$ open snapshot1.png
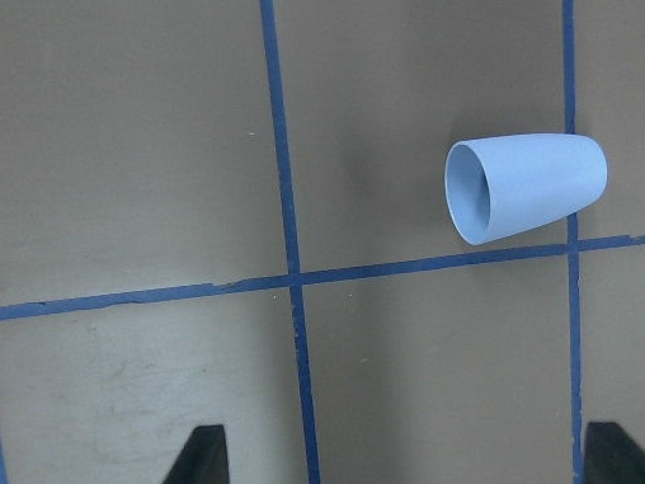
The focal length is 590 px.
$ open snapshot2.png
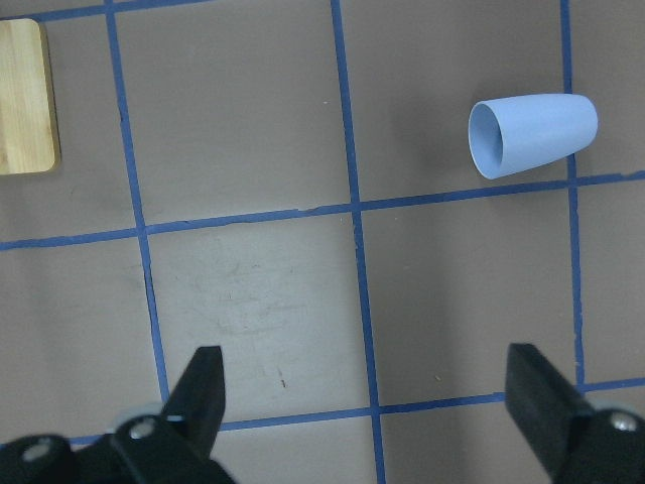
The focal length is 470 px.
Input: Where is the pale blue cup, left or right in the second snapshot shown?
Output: right
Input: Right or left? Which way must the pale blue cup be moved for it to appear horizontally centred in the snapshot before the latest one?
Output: left
